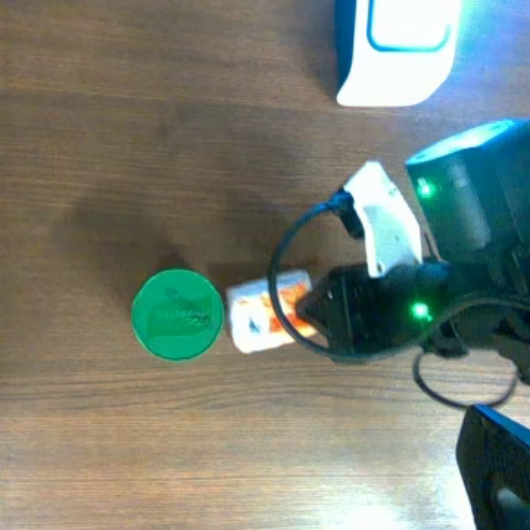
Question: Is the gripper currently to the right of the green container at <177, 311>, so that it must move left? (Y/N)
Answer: Y

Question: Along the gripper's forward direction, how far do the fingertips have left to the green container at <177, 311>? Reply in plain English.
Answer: Measured along the approach axis, the fingertips are short of the green container at <177, 311> by 0.221 metres.

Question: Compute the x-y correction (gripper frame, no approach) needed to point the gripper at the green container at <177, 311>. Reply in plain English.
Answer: Aligning the claw with the green container at <177, 311> in gripper coordinates takes 0.035 metres left and 0.107 metres down.

